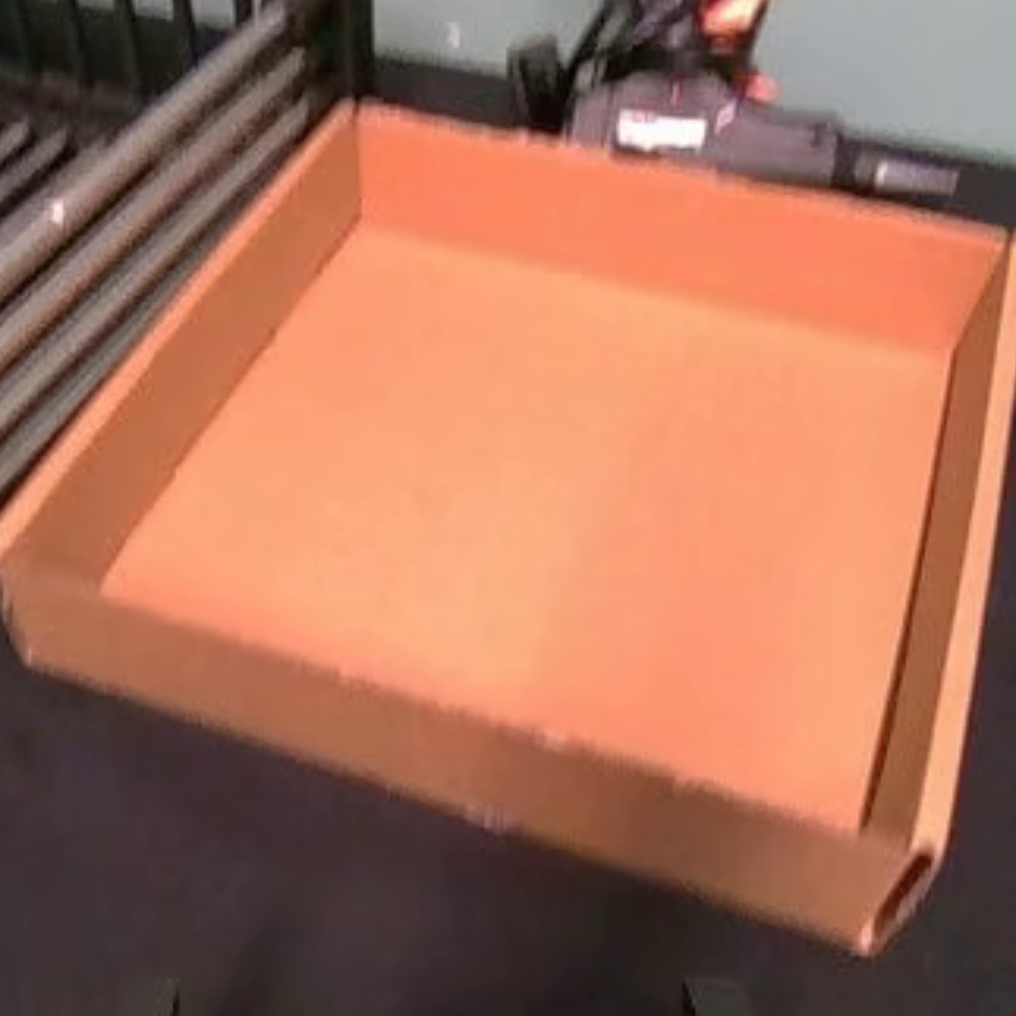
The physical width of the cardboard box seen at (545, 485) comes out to 7.9 inches.
